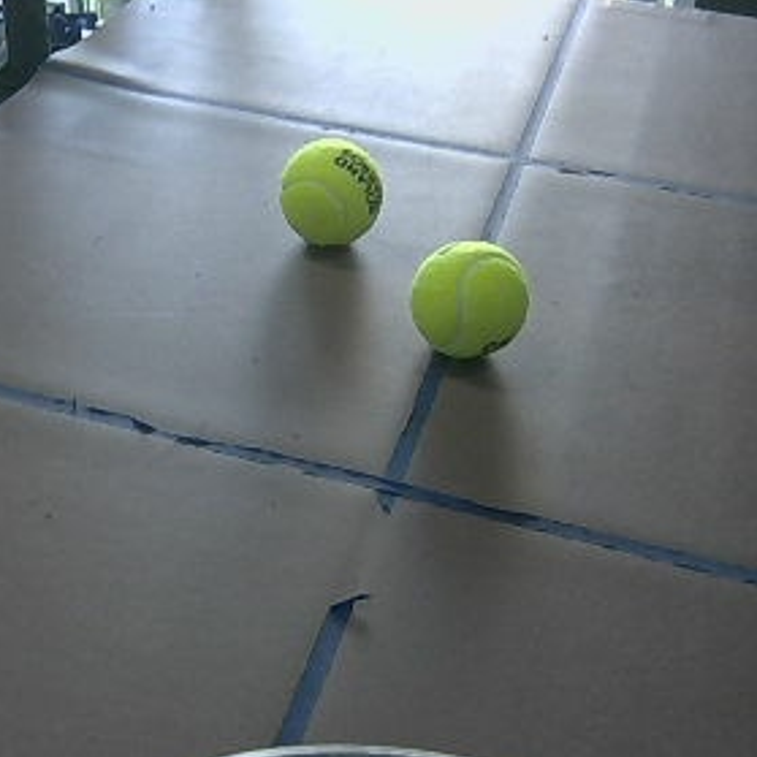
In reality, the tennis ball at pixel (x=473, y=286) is 0.07 meters wide.
